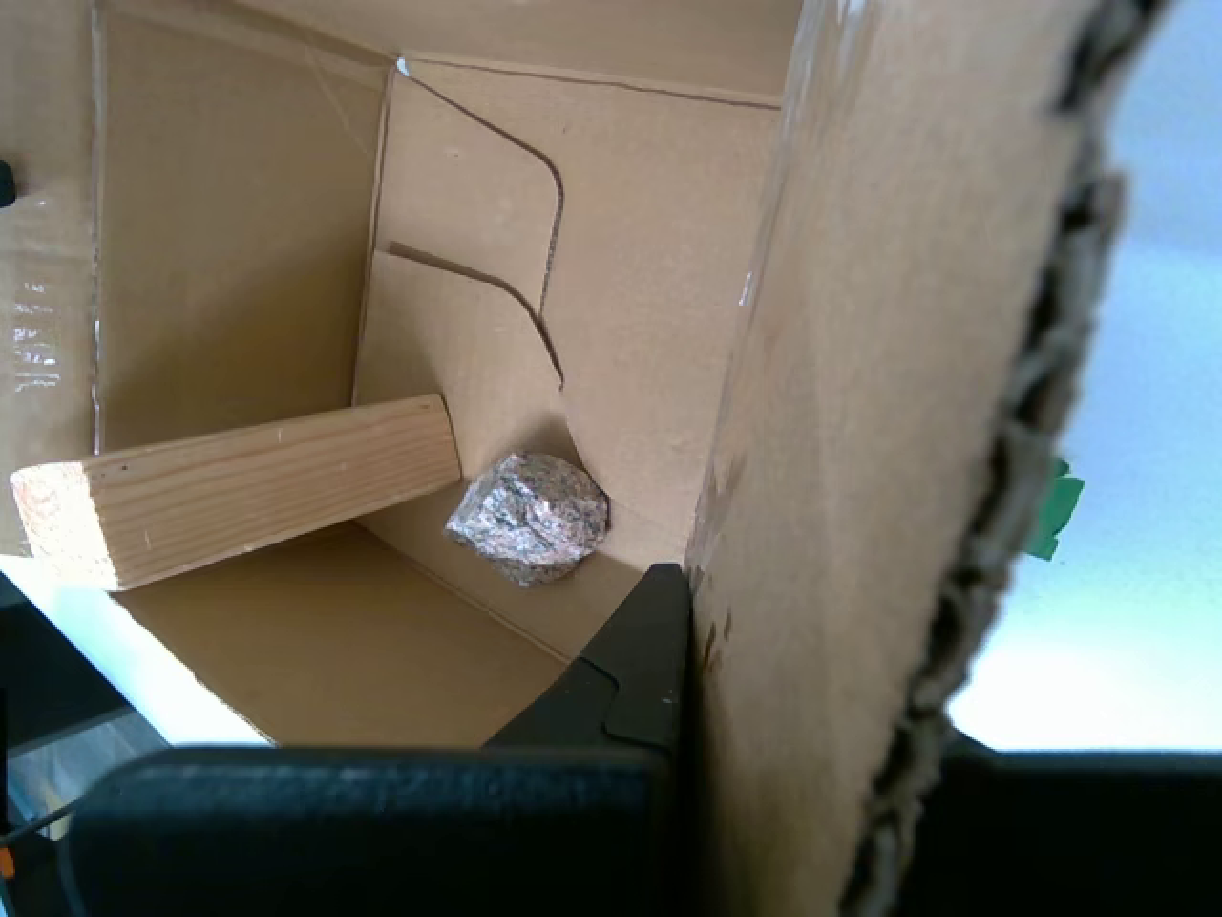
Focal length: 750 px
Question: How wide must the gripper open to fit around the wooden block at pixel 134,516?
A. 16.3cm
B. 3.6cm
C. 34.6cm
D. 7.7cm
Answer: B.

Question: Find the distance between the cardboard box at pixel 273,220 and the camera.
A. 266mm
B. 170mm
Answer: A.

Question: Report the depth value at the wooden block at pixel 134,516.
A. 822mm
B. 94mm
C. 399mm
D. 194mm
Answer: D.

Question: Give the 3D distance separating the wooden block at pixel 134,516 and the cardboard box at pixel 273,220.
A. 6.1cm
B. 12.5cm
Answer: B.

